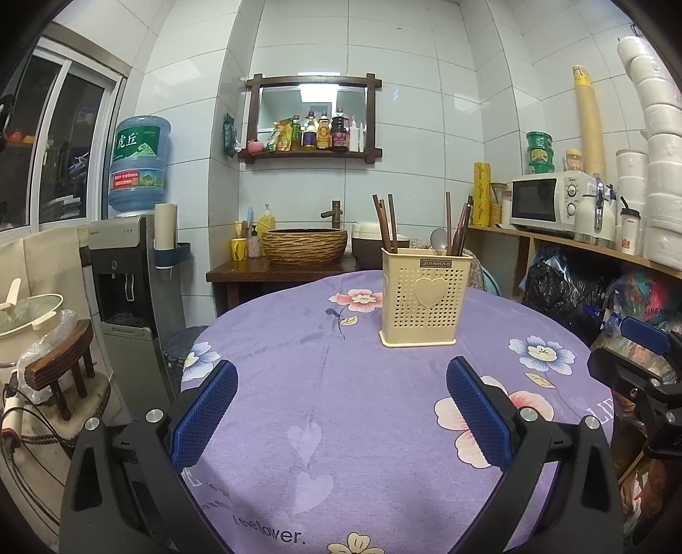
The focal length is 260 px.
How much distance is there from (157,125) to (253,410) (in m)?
1.056

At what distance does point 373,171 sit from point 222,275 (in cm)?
95.5

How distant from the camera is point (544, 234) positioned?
0.850m

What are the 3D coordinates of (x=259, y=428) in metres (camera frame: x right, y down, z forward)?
(-0.086, 0.149, 0.234)

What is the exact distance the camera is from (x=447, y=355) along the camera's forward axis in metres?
0.386

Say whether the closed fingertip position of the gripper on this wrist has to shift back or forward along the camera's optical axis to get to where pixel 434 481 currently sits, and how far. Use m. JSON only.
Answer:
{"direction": "forward", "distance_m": 0.040}

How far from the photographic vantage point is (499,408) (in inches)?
2.67

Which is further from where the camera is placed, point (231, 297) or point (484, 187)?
point (484, 187)

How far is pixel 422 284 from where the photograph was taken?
38.7 centimetres

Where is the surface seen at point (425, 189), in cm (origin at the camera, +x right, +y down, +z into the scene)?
(48.0, -55.6, 138.7)

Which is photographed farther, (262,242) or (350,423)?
(262,242)

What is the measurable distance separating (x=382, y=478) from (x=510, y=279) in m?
1.352

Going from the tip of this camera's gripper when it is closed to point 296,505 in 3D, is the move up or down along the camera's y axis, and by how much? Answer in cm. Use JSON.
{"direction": "down", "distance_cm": 13.8}

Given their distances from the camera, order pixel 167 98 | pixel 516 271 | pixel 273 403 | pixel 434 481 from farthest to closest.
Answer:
pixel 516 271
pixel 167 98
pixel 273 403
pixel 434 481

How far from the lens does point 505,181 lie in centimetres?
117.4

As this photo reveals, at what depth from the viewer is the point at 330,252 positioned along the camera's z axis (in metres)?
1.055

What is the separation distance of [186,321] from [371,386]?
1.067m

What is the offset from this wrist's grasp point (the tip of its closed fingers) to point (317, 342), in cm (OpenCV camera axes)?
(-4.0, 5.9, 29.6)

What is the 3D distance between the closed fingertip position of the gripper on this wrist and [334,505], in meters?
0.140

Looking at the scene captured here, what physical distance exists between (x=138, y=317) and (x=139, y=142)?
666 mm

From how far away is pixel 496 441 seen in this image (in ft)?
0.198

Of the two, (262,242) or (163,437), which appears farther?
(262,242)

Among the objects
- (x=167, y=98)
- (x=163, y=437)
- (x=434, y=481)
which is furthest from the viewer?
(x=167, y=98)

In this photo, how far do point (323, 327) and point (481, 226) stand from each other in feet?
3.692

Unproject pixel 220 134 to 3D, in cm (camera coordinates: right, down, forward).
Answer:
(-54.6, -68.1, 94.2)

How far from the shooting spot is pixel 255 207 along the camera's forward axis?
4.397 ft

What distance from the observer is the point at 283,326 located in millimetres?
485
